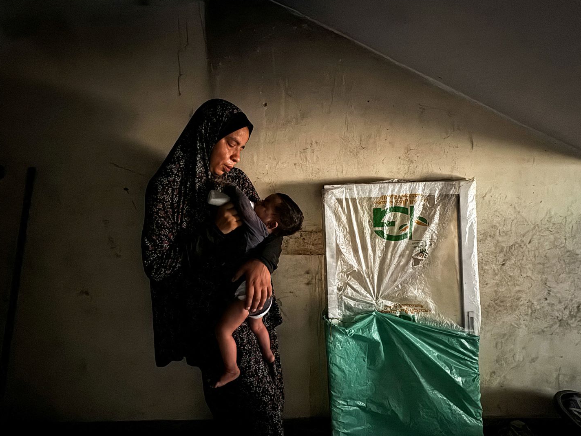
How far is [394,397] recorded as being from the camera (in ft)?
4.69

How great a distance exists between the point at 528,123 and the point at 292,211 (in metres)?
1.11

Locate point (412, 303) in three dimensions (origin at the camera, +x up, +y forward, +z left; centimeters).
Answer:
(-36, 146, -52)

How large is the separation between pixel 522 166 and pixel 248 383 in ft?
4.64

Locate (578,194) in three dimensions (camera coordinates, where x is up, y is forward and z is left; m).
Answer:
(0.10, 1.49, -1.23)

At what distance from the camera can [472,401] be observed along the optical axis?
4.64ft

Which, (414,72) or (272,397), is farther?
(414,72)

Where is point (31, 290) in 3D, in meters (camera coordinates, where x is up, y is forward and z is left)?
(-0.33, 1.49, 1.17)

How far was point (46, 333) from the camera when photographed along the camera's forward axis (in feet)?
4.94

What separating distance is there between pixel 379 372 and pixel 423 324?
27cm

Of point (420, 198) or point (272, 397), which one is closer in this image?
point (272, 397)

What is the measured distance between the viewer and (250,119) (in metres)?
1.44

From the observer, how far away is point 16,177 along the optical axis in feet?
4.77

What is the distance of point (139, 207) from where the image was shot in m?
1.47

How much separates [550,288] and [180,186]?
162 centimetres

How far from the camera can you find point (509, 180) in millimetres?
1487

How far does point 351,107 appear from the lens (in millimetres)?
1460

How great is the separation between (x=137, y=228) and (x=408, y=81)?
4.38ft

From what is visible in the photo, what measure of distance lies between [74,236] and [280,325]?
100 centimetres

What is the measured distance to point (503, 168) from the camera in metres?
1.48
